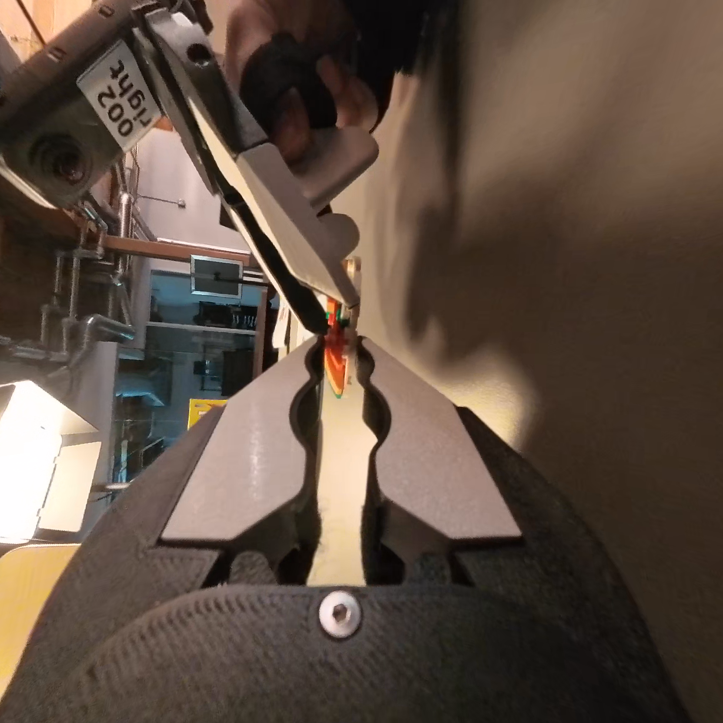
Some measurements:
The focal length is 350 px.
farther from lens, the spot at pixel [249, 275] or the spot at pixel [192, 78] = the spot at pixel [249, 275]
deeper of the spot at pixel [347, 270] and the spot at pixel [664, 340] = the spot at pixel [347, 270]
larger camera distance the spot at pixel [438, 305] or the spot at pixel [351, 214] = the spot at pixel [351, 214]
the spot at pixel [529, 76] z distance from camera = 4.4 inches
